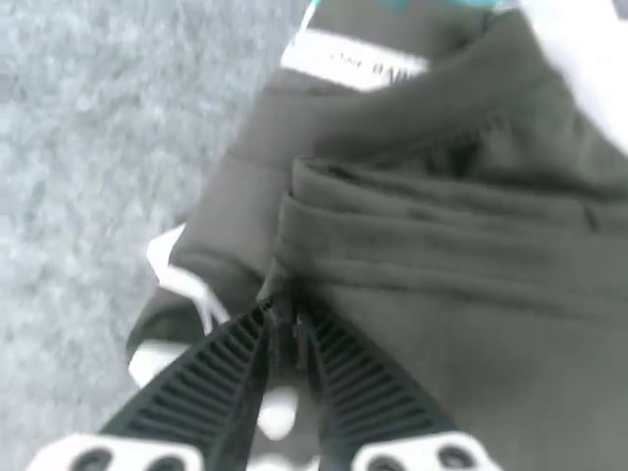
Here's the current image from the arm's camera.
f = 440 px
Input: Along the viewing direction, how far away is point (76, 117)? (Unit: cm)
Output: 16.7 centimeters
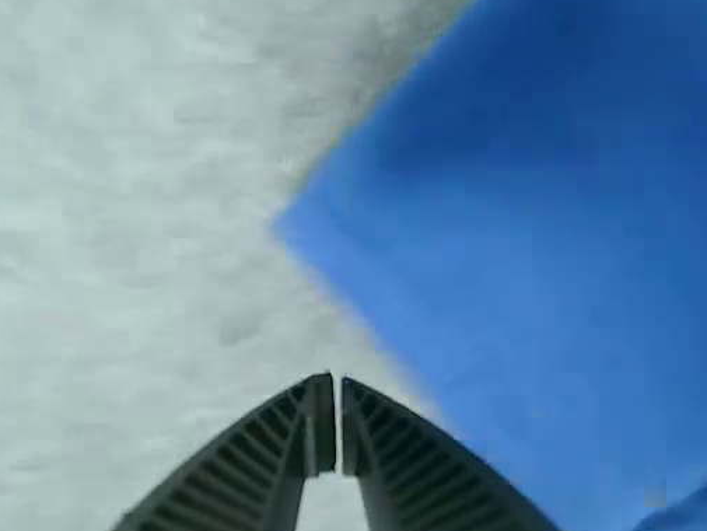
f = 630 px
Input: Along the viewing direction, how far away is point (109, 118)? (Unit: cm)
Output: 23.9 centimeters
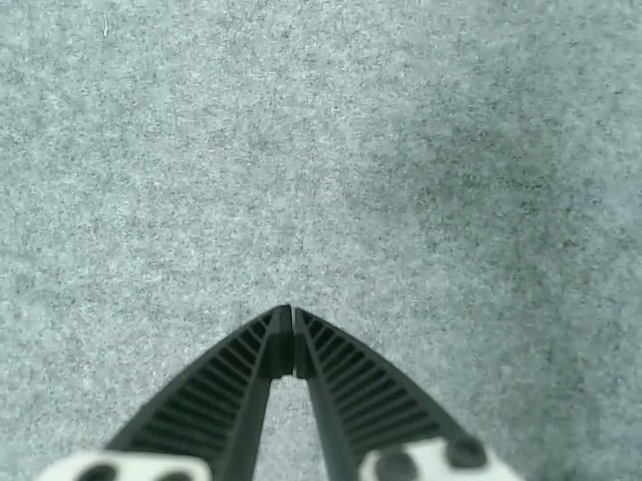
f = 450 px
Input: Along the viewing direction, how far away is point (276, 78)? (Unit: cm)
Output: 26.0 centimeters
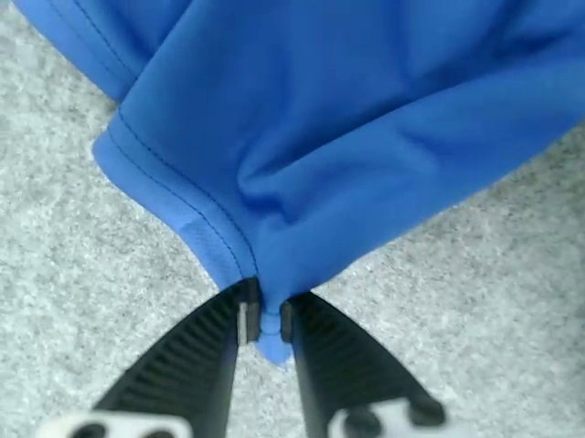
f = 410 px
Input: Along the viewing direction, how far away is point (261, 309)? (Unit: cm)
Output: 13.0 centimeters
